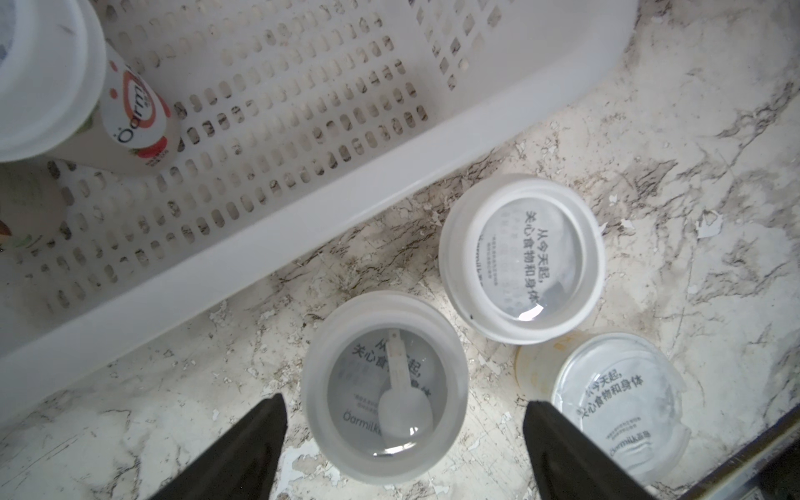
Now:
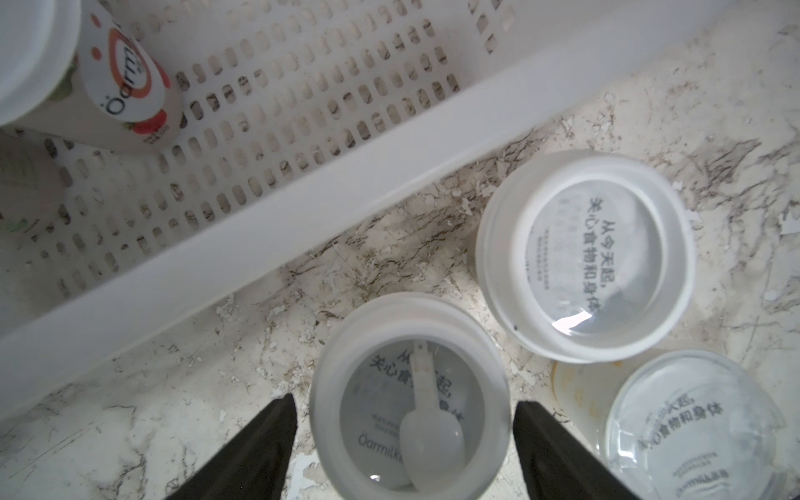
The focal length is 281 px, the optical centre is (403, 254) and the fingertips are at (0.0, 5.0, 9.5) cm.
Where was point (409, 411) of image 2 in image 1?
[386, 390]
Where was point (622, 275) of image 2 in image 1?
[555, 272]
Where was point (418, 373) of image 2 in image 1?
[393, 357]
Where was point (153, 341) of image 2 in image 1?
[149, 347]
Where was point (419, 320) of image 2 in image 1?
[392, 311]
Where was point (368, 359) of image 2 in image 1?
[349, 347]
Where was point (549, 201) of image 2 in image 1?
[493, 215]
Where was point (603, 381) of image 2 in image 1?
[550, 363]
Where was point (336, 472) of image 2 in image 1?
[326, 442]
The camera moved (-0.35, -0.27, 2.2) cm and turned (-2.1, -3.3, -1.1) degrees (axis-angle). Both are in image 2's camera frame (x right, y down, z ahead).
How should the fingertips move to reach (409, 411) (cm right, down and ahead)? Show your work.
Match in image 1: (386, 390)
Lens distortion: small
With the camera's turn undone = (386, 390) rotated by (2.1, 3.3, 1.1) degrees = (400, 377)
Disparity in y = 377 − 411 = -34 px
Pixels from centre = 377 − 254 = 123 px
Depth = (focal length × move down − pixels from centre × move ahead) / disparity = (281 × (-0.27) − 123 × 2.2) / (-34) = (-75.87 − 270.6) / (-34) = -346.47 / (-34) = 10.2 cm
Right of the camera ≈ 0.2 cm
Down from the camera ≈ 5.3 cm
Offset = (right, down, depth) − fingertips = (0.2, 5.3, 10.2) − (0.0, 5.0, 9.5) = (0.2, 0.3, 0.7) cm
Would closing now pinch that exact spot? yes
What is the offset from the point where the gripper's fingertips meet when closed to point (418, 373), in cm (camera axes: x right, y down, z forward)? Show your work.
Match in image 1: (393, 357)
Lens distortion: small
With the camera's turn undone = (393, 357) rotated by (2.1, 3.3, 1.1) degrees = (407, 345)
Disparity in y = 345 − 373 = -28 px
Pixels from centre = 345 − 254 = 91 px
Depth = (focal length × move down − pixels from centre × move ahead) / disparity = (281 × (-0.27) − 91 × 2.2) / (-28) = (-75.87 − 200.2) / (-28) = -276.07 / (-28) = 9.9 cm
Right of the camera ≈ 0.5 cm
Down from the camera ≈ 3.9 cm
Offset = (right, down, depth) − fingertips = (0.5, 3.9, 9.9) − (0.0, 5.0, 9.5) = (0.5, -1.1, 0.4) cm
Would closing now pinch that exact spot? maybe
